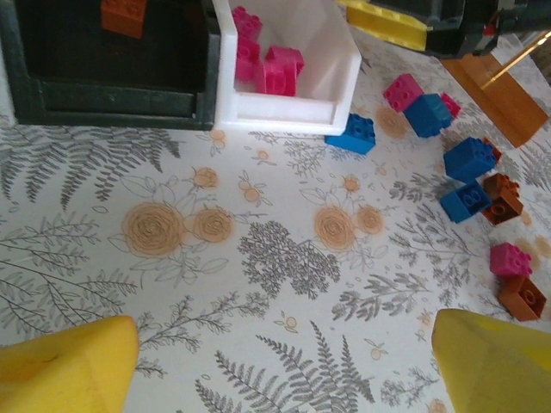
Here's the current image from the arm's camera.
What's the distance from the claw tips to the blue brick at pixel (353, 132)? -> Measured at the fingertips, my distance to the blue brick at pixel (353, 132) is 10.2 inches.
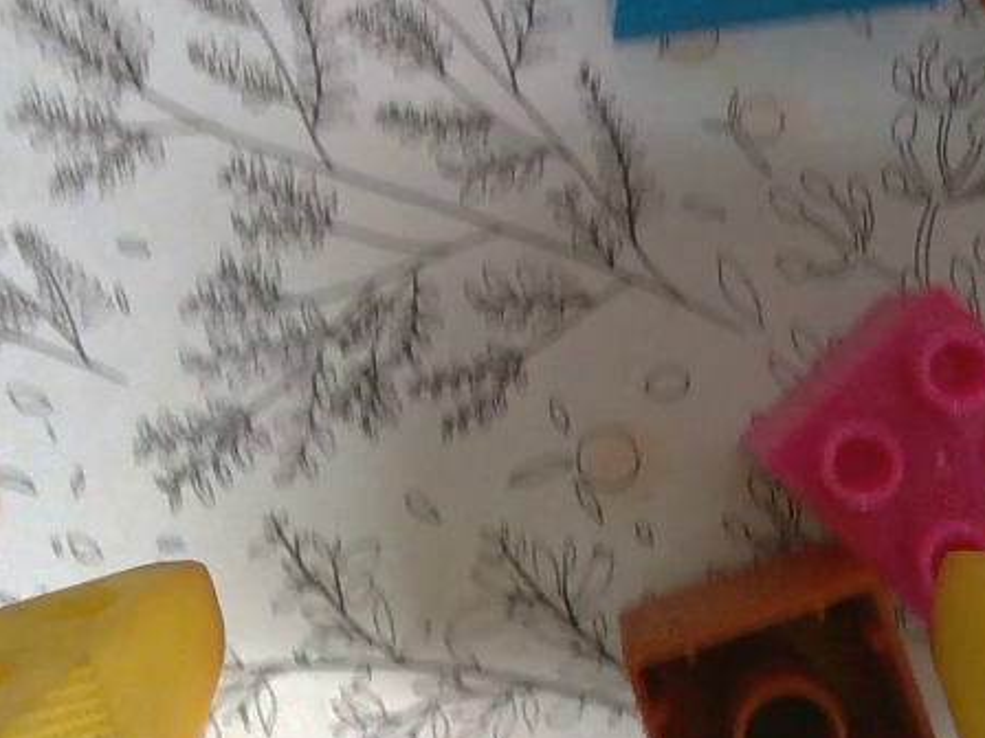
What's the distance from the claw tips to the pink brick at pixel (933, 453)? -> Measured at the fingertips, my distance to the pink brick at pixel (933, 453) is 1.8 inches.
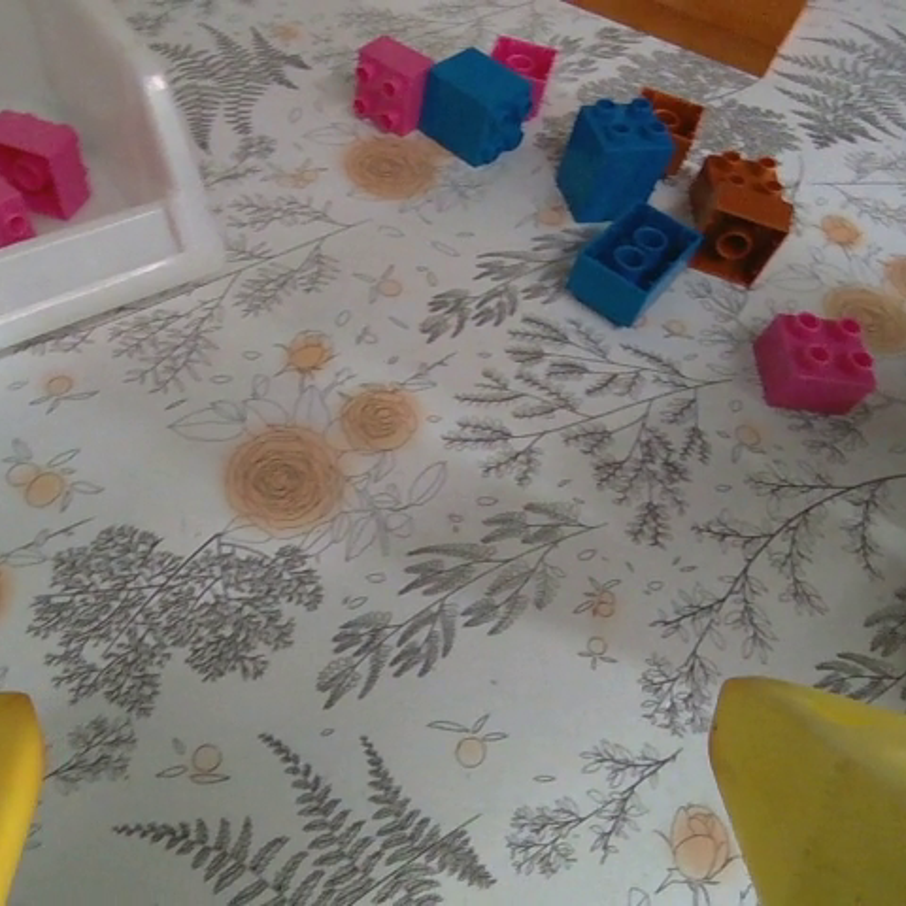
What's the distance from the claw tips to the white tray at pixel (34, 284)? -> Measured at the fingertips, my distance to the white tray at pixel (34, 284) is 7.9 inches.
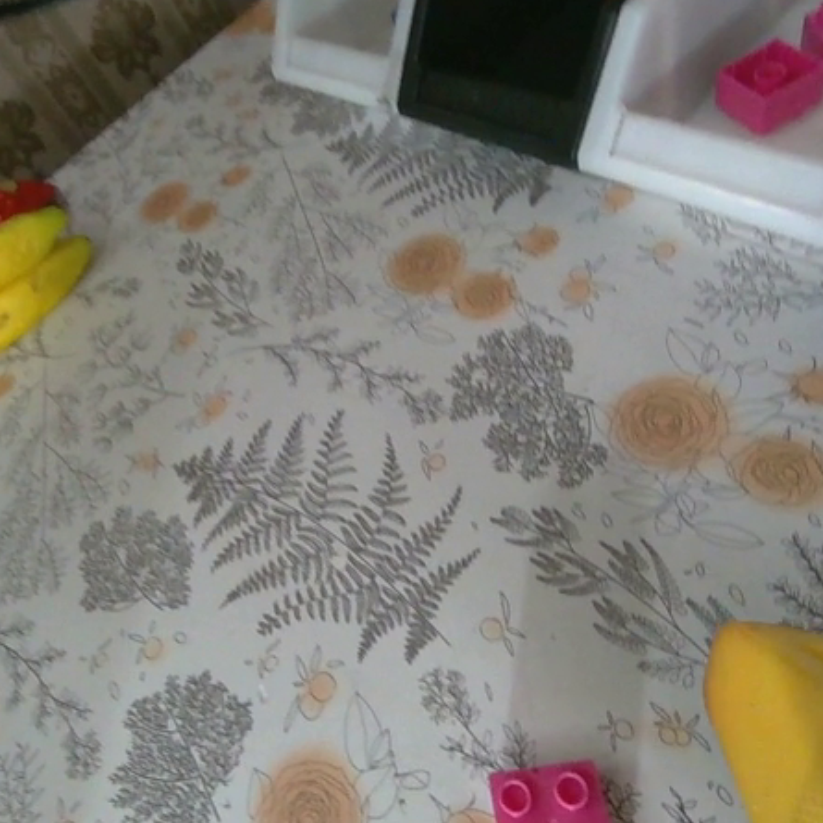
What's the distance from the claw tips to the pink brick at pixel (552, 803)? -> Measured at the fingertips, my distance to the pink brick at pixel (552, 803) is 5.9 inches.
